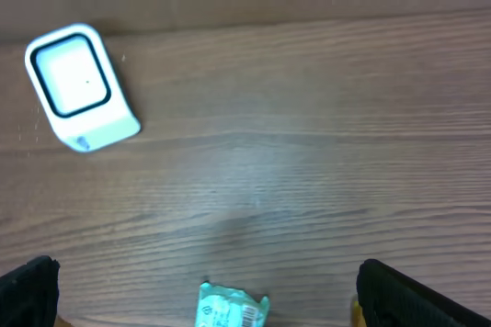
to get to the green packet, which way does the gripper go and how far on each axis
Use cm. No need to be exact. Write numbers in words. right one centimetre, down twenty-one centimetres, forward sixteen centimetres
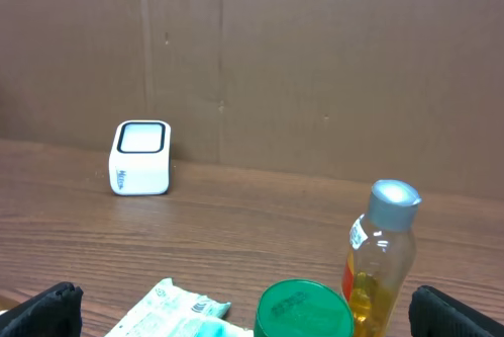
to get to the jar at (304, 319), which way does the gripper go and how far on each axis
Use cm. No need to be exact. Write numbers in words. right three centimetres, down ten centimetres, forward eight centimetres
